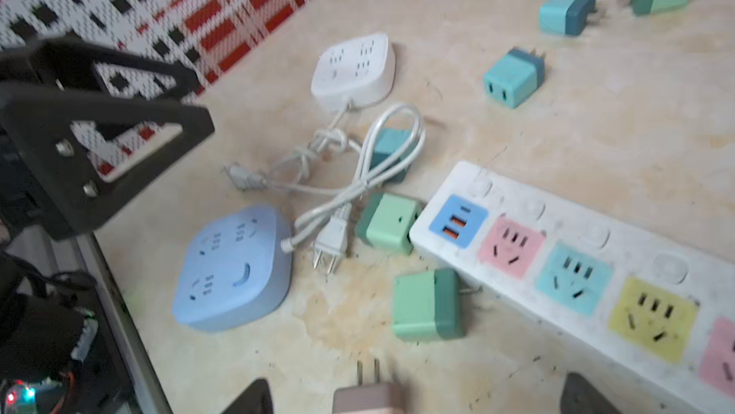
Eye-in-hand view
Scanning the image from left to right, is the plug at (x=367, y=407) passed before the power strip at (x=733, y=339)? Yes.
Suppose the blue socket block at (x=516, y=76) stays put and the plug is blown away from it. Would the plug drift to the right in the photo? No.
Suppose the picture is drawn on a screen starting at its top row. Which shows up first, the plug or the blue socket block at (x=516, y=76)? The blue socket block.
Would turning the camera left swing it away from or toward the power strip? Away from.
